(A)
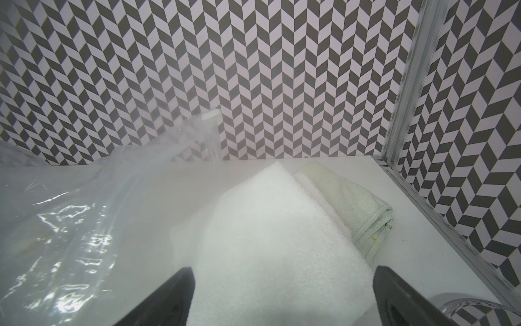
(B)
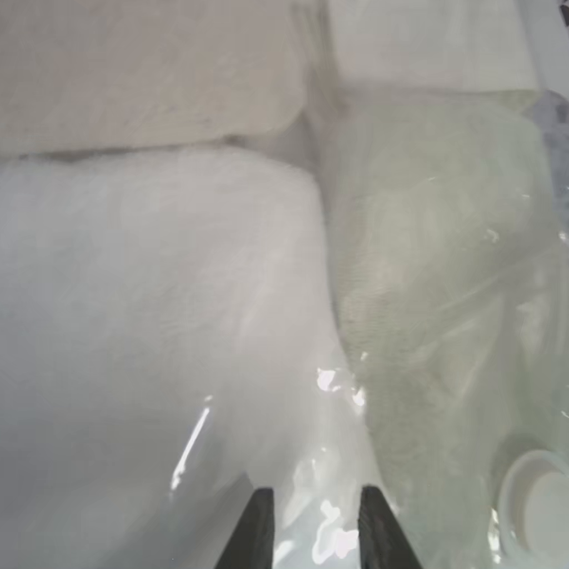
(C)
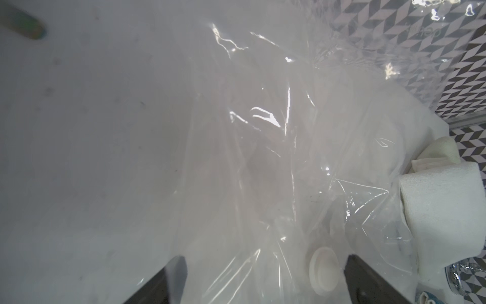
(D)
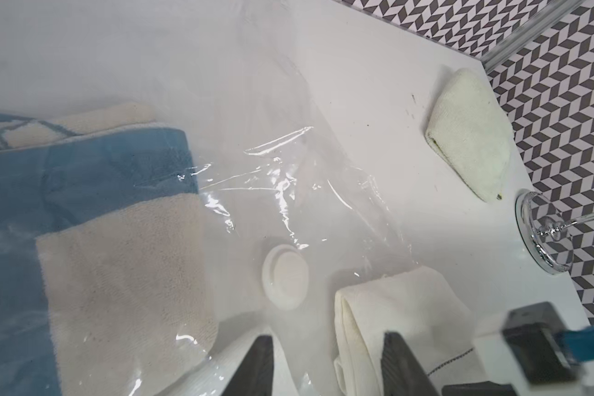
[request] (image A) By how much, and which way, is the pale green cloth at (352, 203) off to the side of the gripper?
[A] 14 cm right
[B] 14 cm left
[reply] A
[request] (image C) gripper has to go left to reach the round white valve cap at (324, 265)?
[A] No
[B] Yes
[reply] A
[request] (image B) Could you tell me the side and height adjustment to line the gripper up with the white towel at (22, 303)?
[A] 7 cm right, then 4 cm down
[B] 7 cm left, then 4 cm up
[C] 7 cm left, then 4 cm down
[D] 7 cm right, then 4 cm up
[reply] B
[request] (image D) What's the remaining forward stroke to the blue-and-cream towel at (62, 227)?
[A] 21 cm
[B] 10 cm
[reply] B
